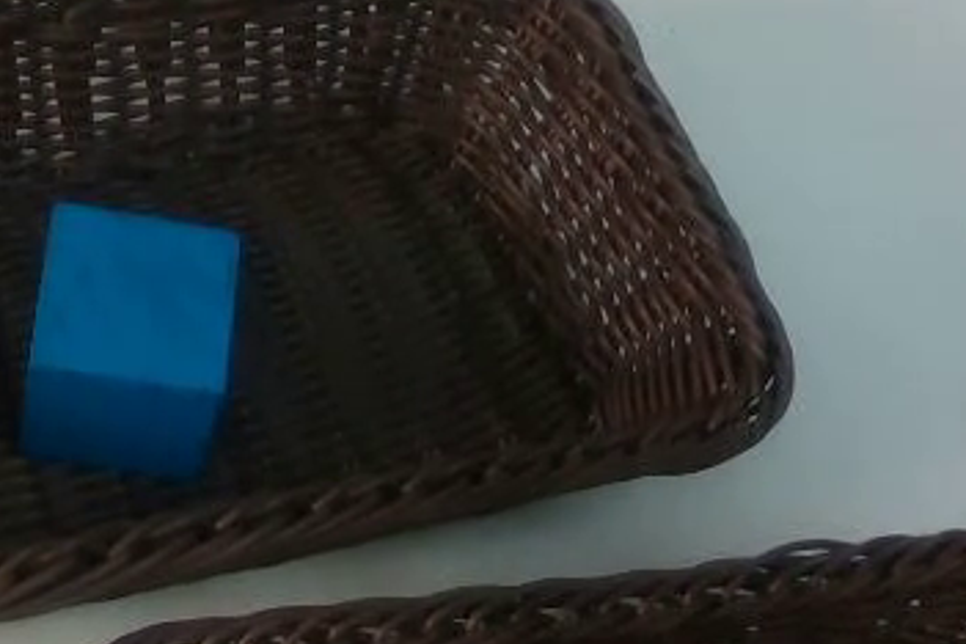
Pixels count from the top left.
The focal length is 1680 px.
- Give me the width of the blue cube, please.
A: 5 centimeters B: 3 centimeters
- A
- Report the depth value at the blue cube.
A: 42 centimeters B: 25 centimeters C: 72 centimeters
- A
